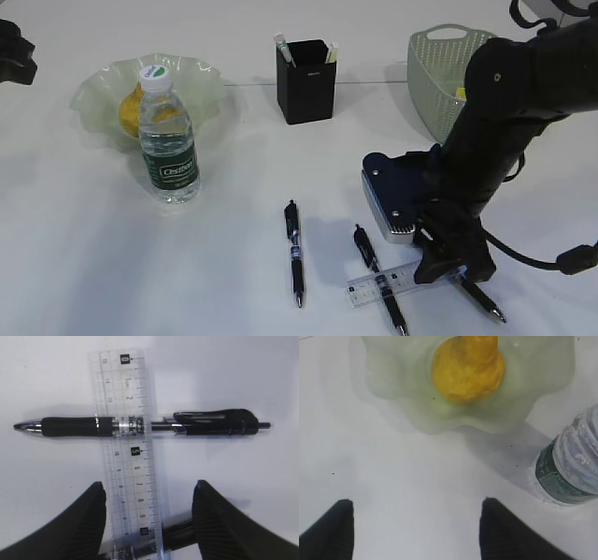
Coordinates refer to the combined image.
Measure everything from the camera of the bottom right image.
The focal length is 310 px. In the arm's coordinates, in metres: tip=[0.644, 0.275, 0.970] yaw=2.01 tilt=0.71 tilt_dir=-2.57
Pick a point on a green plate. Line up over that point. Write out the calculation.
Green plate: pixel (392, 374)
Spot straight below the gripper: (435, 537)
Gap right in the image ≈ -0.044 m
Gap up in the image ≈ 0.173 m
Image right, in the arm's axes = (cos(yaw), sin(yaw)) = (cos(2.01), sin(2.01)) = (-0.425, 0.905)
Image up, in the arm's axes = (-sin(yaw), cos(yaw)) = (-0.905, -0.425)
Move = gap right × image right + gap up × image up = -0.044 × (-0.425, 0.905) + 0.173 × (-0.905, -0.425) = (-0.138, -0.113) m
Target = tip + move = (0.644, 0.275) + (-0.138, -0.113) = (0.506, 0.162) m
Distance to move = √((-0.138)² + (-0.113)²) = 0.178 m
Lined up already (within 0.02 m)? 0.178 ≥ 0.02, so no
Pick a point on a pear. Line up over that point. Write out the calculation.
Pear: pixel (468, 363)
Spot straight below the gripper: (435, 537)
Gap right in the image ≈ 0.036 m
Gap up in the image ≈ 0.153 m
Image right, in the arm's axes = (cos(yaw), sin(yaw)) = (cos(2.01), sin(2.01)) = (-0.425, 0.905)
Image up, in the arm's axes = (-sin(yaw), cos(yaw)) = (-0.905, -0.425)
Move = gap right × image right + gap up × image up = 0.036 × (-0.425, 0.905) + 0.153 × (-0.905, -0.425) = (-0.154, -0.032) m
Target = tip + move = (0.644, 0.275) + (-0.154, -0.032) = (0.490, 0.243) m
Distance to move = √((-0.154)² + (-0.032)²) = 0.157 m
Lined up already (within 0.02 m)? 0.157 ≥ 0.02, so no
